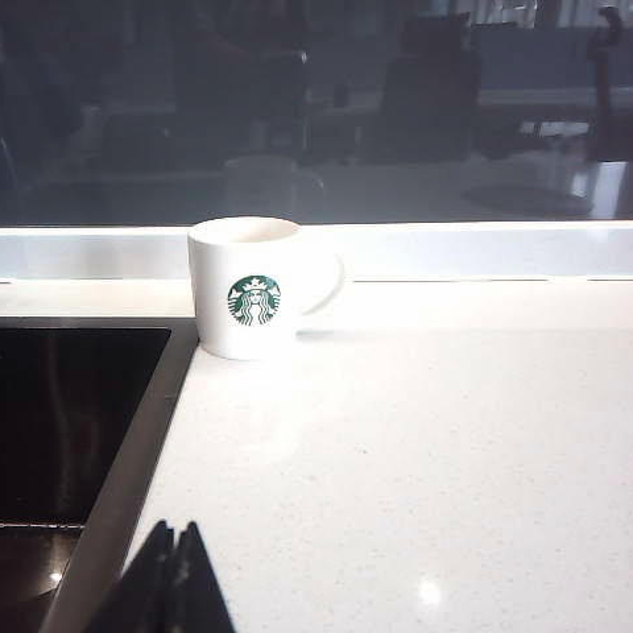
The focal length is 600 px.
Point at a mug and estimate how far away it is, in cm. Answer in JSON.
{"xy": [249, 263], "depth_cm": 41.5}
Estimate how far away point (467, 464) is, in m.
0.321
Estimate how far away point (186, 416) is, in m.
0.375
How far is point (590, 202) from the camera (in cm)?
58.6
